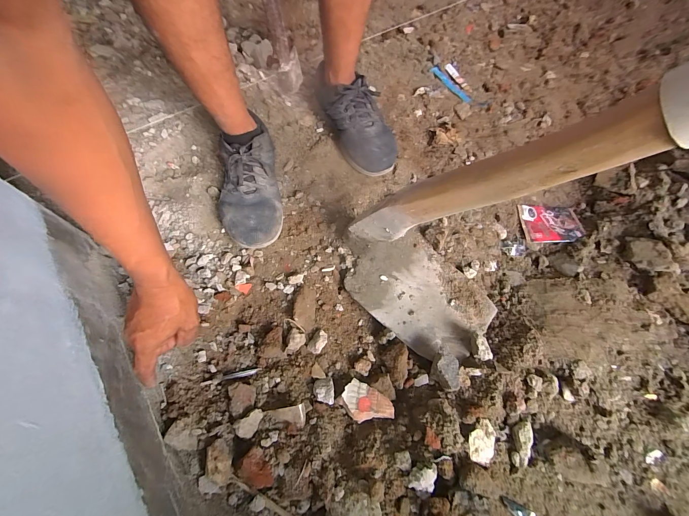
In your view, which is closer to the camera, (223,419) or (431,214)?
(431,214)

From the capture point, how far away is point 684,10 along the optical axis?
0.84 metres

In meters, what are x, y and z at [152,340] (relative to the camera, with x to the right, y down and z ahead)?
(-0.220, 0.095, 0.350)

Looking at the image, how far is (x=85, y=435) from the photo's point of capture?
0.874ft

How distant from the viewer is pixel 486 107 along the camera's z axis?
0.70 metres

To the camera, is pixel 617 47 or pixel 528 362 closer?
pixel 528 362

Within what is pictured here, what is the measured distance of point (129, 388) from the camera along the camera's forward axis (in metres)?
0.36

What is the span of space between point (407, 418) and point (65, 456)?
34.9 cm

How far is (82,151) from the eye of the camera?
0.786ft

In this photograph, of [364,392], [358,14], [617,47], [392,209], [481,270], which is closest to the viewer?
[392,209]

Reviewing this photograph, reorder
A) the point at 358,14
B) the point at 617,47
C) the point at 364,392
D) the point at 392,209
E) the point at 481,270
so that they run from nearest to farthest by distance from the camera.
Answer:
the point at 392,209 → the point at 364,392 → the point at 358,14 → the point at 481,270 → the point at 617,47

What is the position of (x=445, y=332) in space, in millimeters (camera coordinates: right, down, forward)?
(160, 119, 484)

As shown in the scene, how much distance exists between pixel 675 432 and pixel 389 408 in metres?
0.38

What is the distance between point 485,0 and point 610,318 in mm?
898

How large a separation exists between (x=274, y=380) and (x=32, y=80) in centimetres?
39.2

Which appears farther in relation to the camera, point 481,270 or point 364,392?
point 481,270

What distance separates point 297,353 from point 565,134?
41.0 cm

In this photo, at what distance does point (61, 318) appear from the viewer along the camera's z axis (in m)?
0.33

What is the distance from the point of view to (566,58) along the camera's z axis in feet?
2.55

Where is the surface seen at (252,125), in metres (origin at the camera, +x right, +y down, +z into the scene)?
(-0.158, -0.227, 0.522)

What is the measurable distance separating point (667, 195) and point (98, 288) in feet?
3.12

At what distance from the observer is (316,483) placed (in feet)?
1.16

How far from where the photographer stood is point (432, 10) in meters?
0.84
